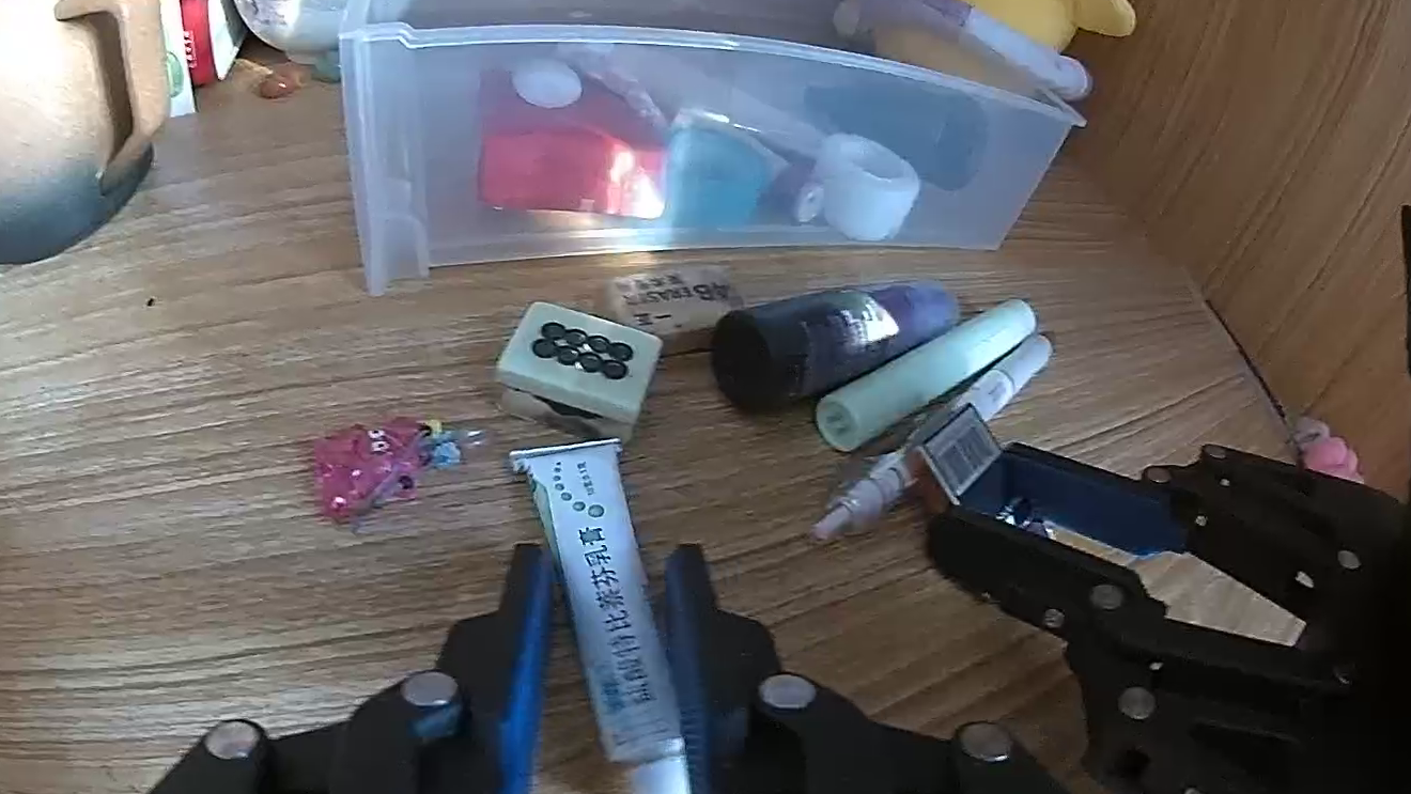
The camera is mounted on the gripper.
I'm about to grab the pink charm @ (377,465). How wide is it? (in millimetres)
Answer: 17 millimetres.
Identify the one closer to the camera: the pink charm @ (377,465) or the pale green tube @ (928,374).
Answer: The pink charm.
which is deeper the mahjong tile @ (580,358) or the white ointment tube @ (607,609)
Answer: The mahjong tile.
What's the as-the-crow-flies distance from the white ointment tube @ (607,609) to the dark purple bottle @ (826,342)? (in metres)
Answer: 0.080 metres.
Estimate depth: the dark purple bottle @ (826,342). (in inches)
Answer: 5.9 inches.
